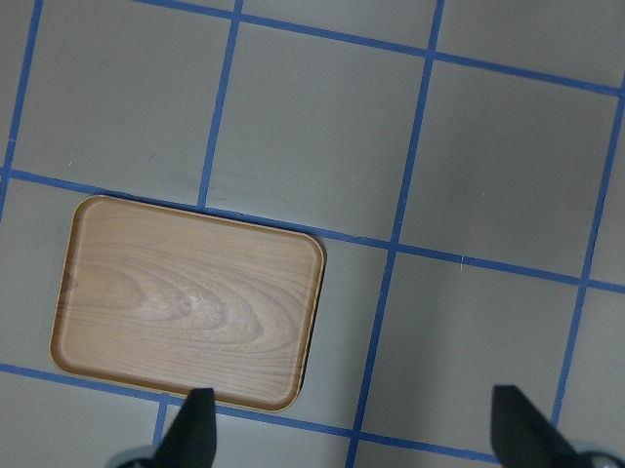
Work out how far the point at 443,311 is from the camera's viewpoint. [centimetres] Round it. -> 56 cm or so.
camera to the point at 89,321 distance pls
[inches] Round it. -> It's 22 in away.
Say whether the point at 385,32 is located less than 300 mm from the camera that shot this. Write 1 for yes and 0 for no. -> 0
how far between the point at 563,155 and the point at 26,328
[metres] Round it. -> Estimated: 0.70 m.
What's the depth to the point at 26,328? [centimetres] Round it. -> About 56 cm.
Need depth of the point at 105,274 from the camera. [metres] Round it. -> Depth: 0.56 m.
